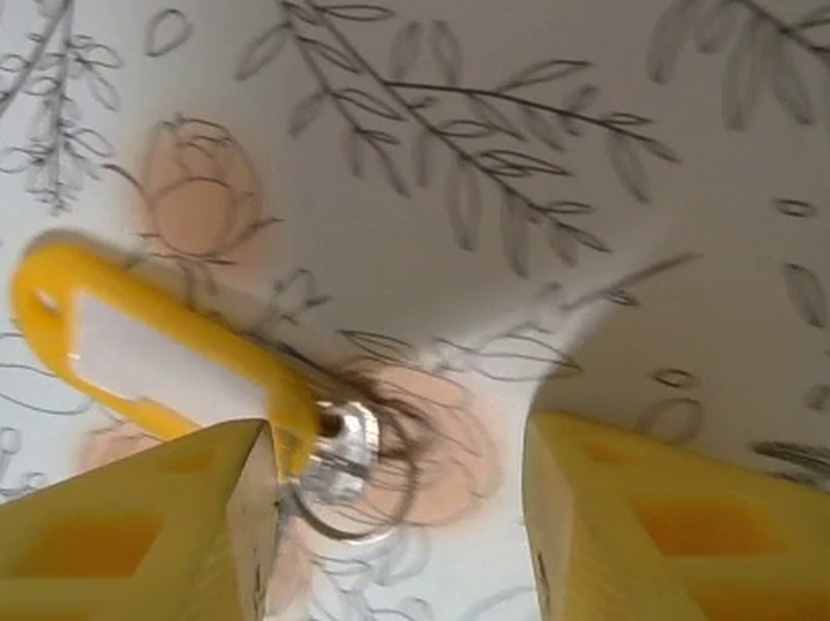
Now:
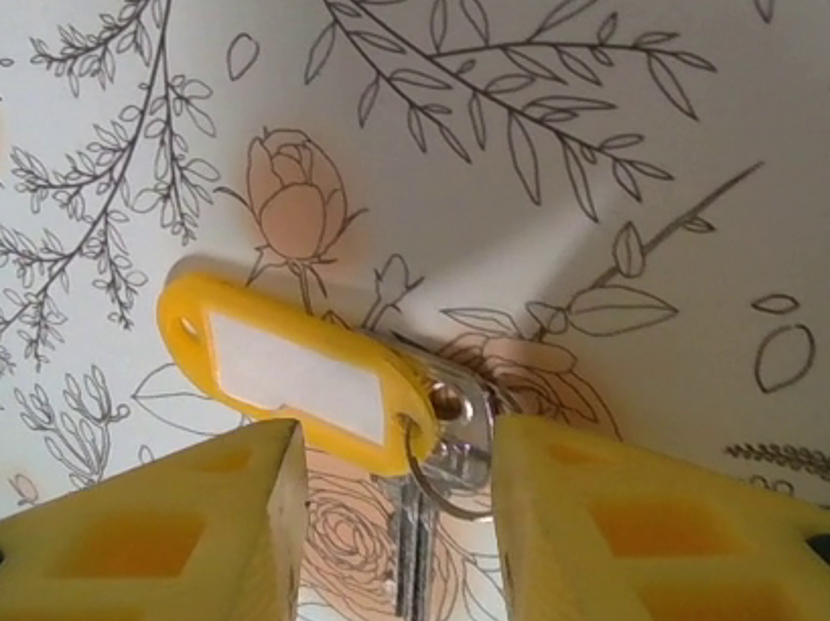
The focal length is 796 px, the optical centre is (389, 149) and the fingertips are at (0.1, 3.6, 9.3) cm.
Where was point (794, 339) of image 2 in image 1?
[682, 411]
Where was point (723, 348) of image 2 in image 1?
[616, 407]
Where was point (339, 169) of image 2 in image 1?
[258, 174]
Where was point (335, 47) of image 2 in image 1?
[282, 50]
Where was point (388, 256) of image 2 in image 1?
[295, 270]
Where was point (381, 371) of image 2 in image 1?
[269, 381]
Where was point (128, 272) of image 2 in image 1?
out of view
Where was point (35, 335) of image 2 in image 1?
out of view
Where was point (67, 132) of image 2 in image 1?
out of view
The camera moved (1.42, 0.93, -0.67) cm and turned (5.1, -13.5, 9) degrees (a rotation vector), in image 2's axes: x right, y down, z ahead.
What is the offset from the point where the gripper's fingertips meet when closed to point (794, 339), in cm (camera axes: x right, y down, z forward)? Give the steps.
Same point in image 1: (682, 411)
Lens distortion: small
Corrected for the turn = (682, 411) rotated by (-5.1, 13.5, -9) degrees = (988, 460)
Disparity in x = 988 - 794 = 194 px
Pixels from centre = 988 - 389 = 599 px
Depth = (focal length * move right - pixels from centre * move ahead) / disparity = (796 * 1.42 - 599 * (-0.67)) / 194 = (1130.32 - (-401.33)) / 194 = 1531.65 / 194 = 7.9 cm
Right of the camera = (x - centre x) * depth / focal length = (794 - 389) * 7.9 / 796 = 4.0 cm
Down from the camera = (y - centre y) * depth / focal length = (339 - 149) * 7.9 / 796 = 1.9 cm
From the fingertips = (right, down, depth) - fingertips = (4.0, 1.9, 7.9) - (0.1, 3.6, 9.3) = (3.9, -1.7, -1.4) cm
Is that point where the fingertips would close? no
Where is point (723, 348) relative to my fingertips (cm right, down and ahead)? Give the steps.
Same point in image 1: (616, 407)
Lens distortion: small
Corrected for the turn = (616, 407) rotated by (-5.1, 13.5, -9) degrees = (901, 461)
Disparity in x = 901 - 723 = 178 px
Pixels from centre = 901 - 389 = 512 px
Depth = (focal length * move right - pixels from centre * move ahead) / disparity = (796 * 1.42 - 512 * (-0.67)) / 178 = (1130.32 - (-343.04)) / 178 = 1473.36 / 178 = 8.3 cm
Right of the camera = (x - centre x) * depth / focal length = (723 - 389) * 8.3 / 796 = 3.5 cm
Down from the camera = (y - centre y) * depth / focal length = (348 - 149) * 8.3 / 796 = 2.1 cm
From the fingertips = (right, down, depth) - fingertips = (3.5, 2.1, 8.3) - (0.1, 3.6, 9.3) = (3.4, -1.5, -1.0) cm
Is that point where the fingertips would close? maybe
